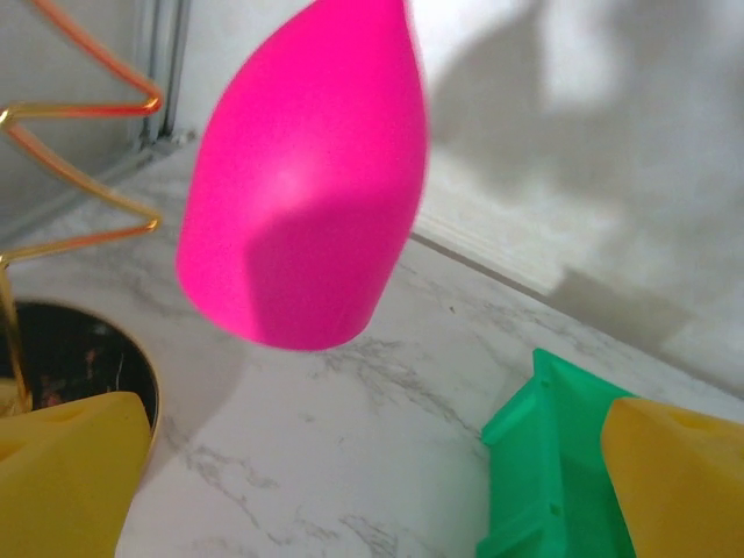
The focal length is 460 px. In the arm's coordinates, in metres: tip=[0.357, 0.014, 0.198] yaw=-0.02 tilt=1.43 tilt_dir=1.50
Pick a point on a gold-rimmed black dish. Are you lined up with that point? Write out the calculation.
Gold-rimmed black dish: pixel (81, 360)
Spot straight below the gripper: below the image
Offset right in the image ~ -0.111 m
Offset up in the image ~ 0.112 m
Image right, in the arm's axes = (cos(yaw), sin(yaw)) = (cos(-0.02), sin(-0.02)) = (1.000, -0.020)
Image up, in the arm's axes = (-sin(yaw), cos(yaw)) = (0.020, 1.000)
Move = offset right * image right + offset up * image up = -0.111 * (1.000, -0.020) + 0.112 * (0.020, 1.000) = (-0.109, 0.114) m
Goal = tip + move = (0.357, 0.014) + (-0.109, 0.114) = (0.248, 0.128) m
Distance to move = sqrt((-0.109)**2 + 0.114**2) = 0.158 m
Lined up (within 0.02 m)? 0.158 >= 0.02, so no
